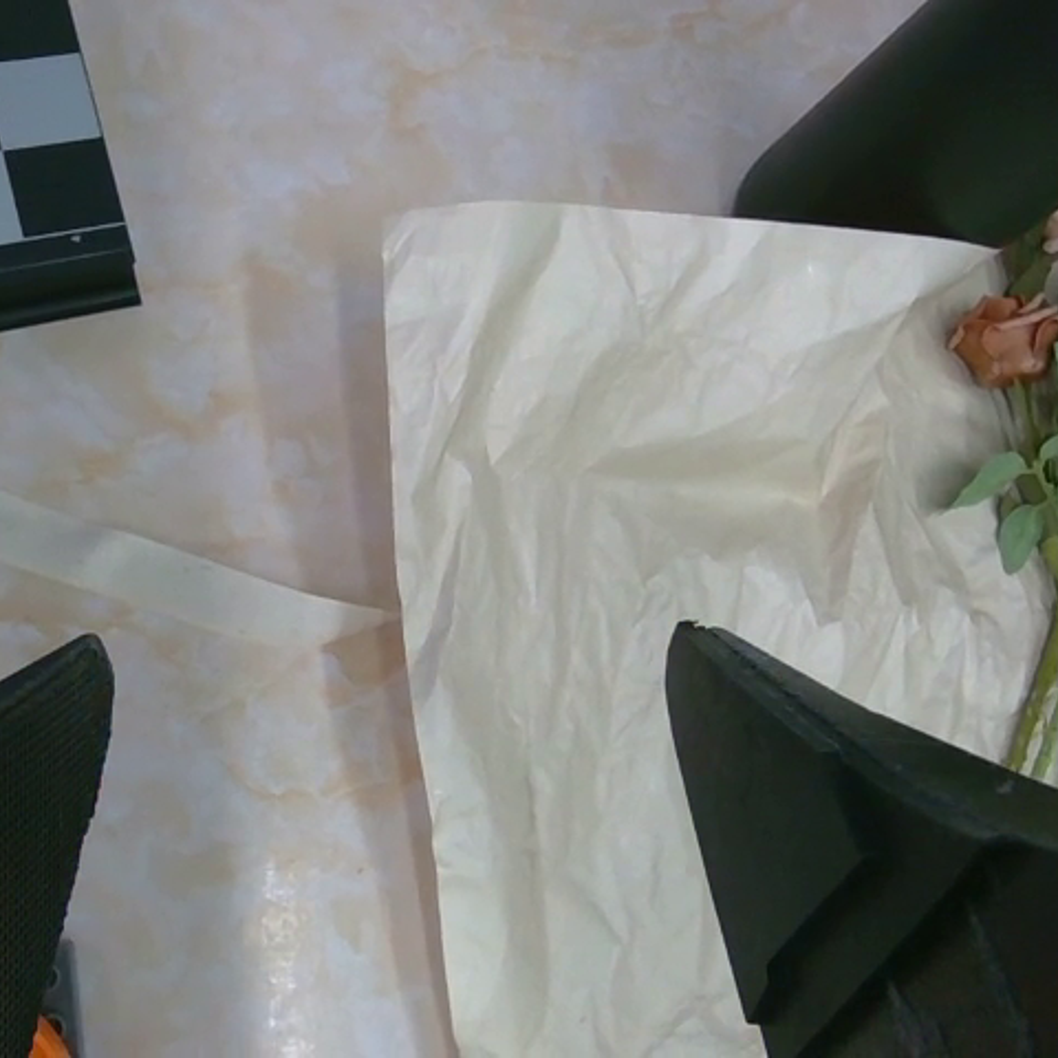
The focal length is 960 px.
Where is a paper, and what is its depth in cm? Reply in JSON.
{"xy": [699, 428], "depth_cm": 35.6}
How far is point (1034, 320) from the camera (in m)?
0.407
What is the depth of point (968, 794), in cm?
8.2
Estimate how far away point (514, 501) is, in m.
0.340
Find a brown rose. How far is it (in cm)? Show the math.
Location: (1006, 336)
Edges: (969, 313), (1050, 360)
Size in pixels = sqrt((1050 - 969)^2 + (360 - 313)^2) = 94 px
Physical size ≈ 3.8 cm
Distance = focal length * physical size / size in pixels = 960 * 3.8 / 94 = 38.8 cm
